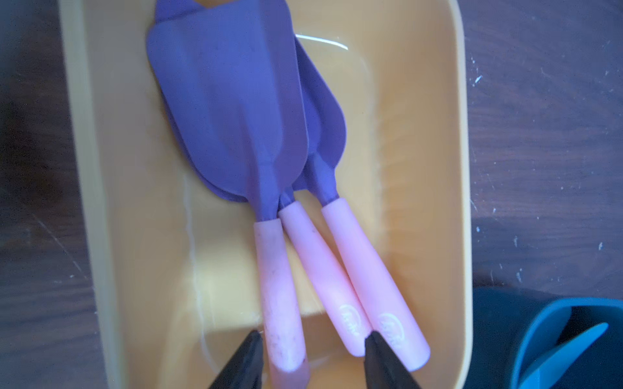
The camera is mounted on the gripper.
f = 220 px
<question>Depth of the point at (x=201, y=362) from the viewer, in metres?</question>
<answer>0.134 m.</answer>
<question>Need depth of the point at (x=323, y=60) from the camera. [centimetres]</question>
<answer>15.8 cm.</answer>
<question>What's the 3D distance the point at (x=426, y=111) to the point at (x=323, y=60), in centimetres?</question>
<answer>7.9 cm.</answer>
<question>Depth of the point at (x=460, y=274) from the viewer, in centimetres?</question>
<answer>12.1 cm.</answer>
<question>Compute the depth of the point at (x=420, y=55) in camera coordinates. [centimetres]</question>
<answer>13.2 cm.</answer>
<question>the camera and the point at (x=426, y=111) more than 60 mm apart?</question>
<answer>Yes.</answer>
